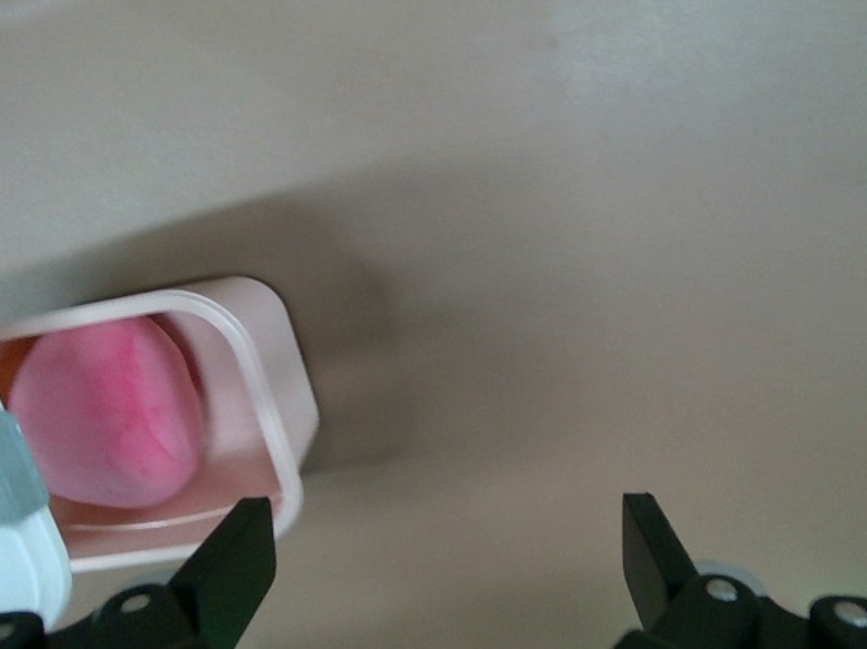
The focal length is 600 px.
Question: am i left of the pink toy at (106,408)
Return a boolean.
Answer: False

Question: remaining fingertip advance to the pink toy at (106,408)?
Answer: Still 32.2 centimeters.

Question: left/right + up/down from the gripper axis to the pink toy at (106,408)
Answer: You'd move 30.4 centimeters to the left and 7.7 centimeters down.

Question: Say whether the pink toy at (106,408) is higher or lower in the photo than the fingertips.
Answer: In the photo, the pink toy at (106,408) appears higher than the fingertips.

